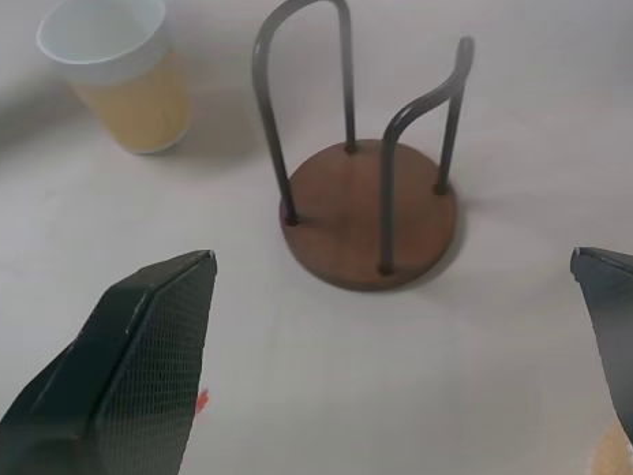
Compute the depth of the spot at pixel (x=131, y=377) in camera coordinates.
[A] 122 mm
[B] 67 mm
Answer: B
How far off is the spot at pixel (x=119, y=101) from whoever took this picture?
[A] 119 mm
[B] 323 mm
[C] 533 mm
[D] 196 mm
Answer: B
What depth would a depth sensor at the camera report for the spot at pixel (x=441, y=213)?
[A] 307 mm
[B] 563 mm
[C] 167 mm
[D] 1034 mm
Answer: A
Measure the straight-line distance from the spot at pixel (x=131, y=377) to the spot at pixel (x=349, y=240).
[A] 241 mm
[B] 134 mm
[C] 41 mm
[D] 74 mm
Answer: A
Any idea how far the spot at pixel (x=502, y=209) is from the spot at pixel (x=119, y=101)?
[A] 616 mm
[B] 235 mm
[C] 380 mm
Answer: B
